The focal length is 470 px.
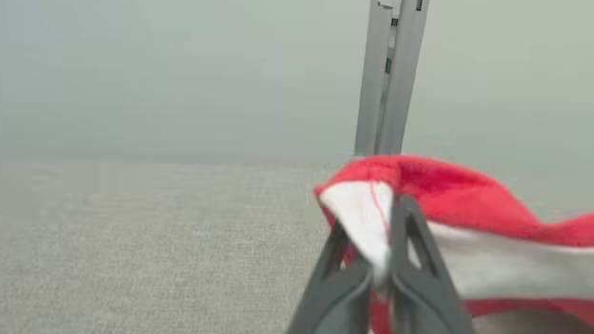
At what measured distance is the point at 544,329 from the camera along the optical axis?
24.5 cm

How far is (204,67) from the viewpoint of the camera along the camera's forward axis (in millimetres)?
655

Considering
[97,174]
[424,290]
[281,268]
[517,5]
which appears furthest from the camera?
[517,5]

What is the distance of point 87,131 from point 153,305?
49.8 cm

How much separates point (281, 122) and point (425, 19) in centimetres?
25.0

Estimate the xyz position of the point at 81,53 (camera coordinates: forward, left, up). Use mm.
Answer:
(643, 273, 146)

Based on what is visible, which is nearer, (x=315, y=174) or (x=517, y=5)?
(x=315, y=174)

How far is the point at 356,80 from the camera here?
0.666 metres

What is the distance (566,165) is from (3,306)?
2.546 feet

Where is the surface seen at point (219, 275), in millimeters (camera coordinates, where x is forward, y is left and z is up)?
(282, 45, -65)

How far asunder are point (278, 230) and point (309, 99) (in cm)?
38.4

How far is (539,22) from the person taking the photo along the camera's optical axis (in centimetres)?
62.2

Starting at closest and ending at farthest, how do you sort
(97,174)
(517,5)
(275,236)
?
1. (275,236)
2. (97,174)
3. (517,5)

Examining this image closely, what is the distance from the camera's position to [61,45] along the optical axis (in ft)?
2.094

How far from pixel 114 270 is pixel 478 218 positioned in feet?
0.806

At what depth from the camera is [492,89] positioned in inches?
26.43

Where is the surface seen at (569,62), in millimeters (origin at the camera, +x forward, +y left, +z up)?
(650, -409, 159)

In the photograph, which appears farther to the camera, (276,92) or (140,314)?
(276,92)

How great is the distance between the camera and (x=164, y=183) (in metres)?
0.382

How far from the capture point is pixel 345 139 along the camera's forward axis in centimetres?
71.0

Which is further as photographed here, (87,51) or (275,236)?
(87,51)

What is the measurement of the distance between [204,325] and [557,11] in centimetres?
63.3

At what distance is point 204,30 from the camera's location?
63.2cm
